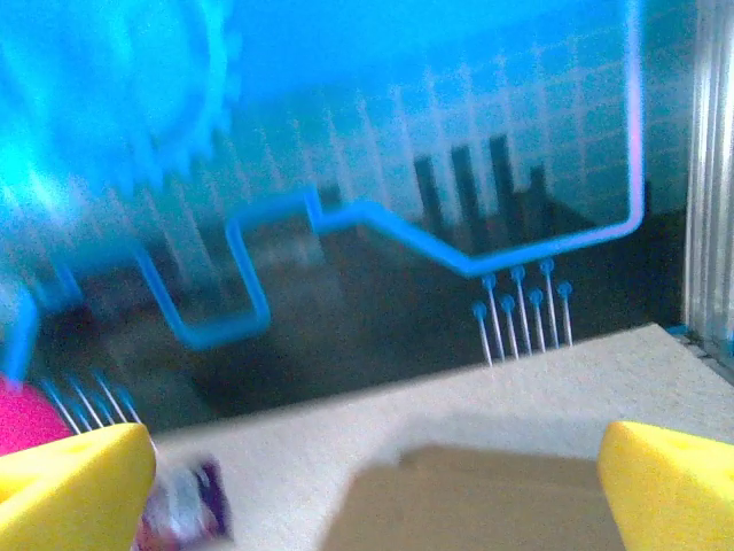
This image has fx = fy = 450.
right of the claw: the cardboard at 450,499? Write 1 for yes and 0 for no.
1
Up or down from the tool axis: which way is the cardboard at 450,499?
down
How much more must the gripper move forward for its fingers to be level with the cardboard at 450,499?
9.0 in
